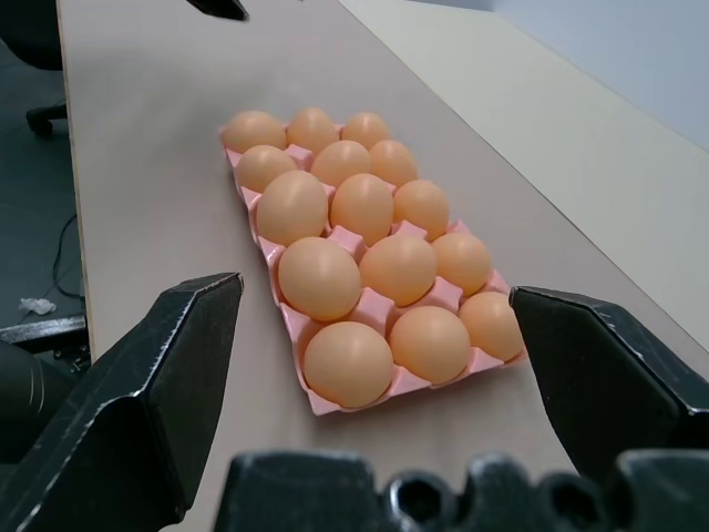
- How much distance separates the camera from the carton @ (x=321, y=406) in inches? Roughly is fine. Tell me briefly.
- Approximately 7 in.
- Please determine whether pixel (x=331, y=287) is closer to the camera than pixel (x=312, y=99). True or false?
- True
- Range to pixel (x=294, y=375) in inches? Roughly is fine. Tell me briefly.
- Maybe 9 in.
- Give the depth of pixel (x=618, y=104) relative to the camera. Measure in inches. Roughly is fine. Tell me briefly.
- Maybe 27 in.
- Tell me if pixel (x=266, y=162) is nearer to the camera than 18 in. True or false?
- True
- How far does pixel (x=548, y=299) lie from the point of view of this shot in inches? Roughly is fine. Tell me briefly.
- It's about 3 in away.
